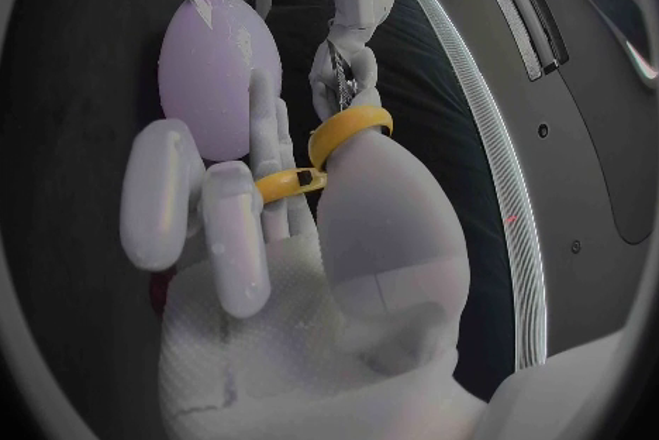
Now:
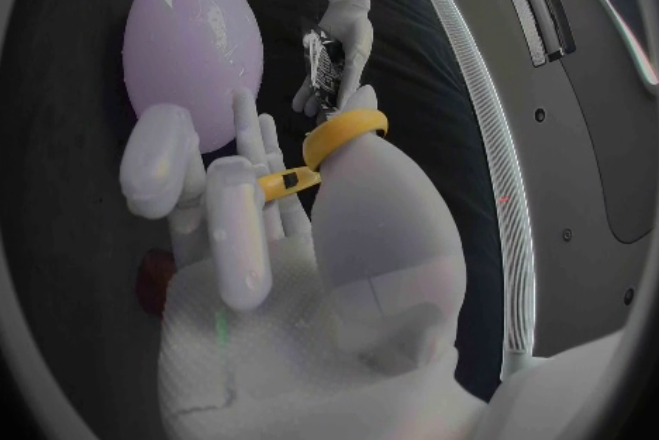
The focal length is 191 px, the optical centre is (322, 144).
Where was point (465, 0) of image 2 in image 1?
[466, 25]
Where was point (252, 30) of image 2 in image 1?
[274, 53]
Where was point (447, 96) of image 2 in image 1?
[451, 120]
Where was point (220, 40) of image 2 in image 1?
[249, 59]
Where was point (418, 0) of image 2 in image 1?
[421, 28]
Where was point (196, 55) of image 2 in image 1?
[228, 70]
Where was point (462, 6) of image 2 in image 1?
[463, 30]
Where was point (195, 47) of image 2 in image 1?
[228, 62]
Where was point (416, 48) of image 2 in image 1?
[420, 75]
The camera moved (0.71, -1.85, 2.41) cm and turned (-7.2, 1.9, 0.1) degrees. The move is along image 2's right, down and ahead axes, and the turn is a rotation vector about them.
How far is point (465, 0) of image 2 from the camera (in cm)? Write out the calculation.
In image 1: (466, 25)
Lens distortion: too large to triangulate
Estimated depth ~ 128.8 cm
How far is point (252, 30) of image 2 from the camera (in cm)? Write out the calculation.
In image 1: (274, 53)
Lens distortion: too large to triangulate
Estimated depth ~ 18.2 cm
